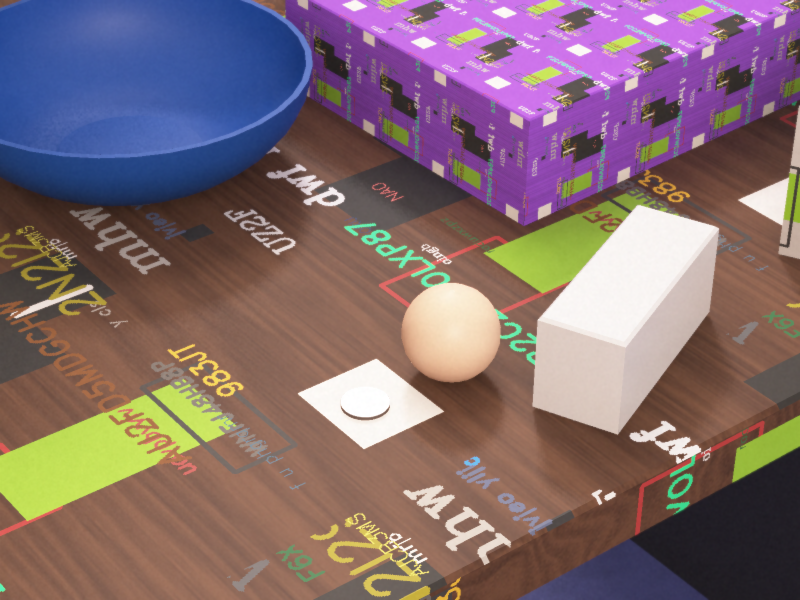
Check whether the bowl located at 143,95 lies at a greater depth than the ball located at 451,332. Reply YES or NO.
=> YES
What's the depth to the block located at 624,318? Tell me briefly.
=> 75.6 centimeters or so.
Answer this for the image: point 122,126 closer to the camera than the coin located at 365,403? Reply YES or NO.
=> NO
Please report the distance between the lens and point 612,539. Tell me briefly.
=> Maybe 75.2 centimeters.
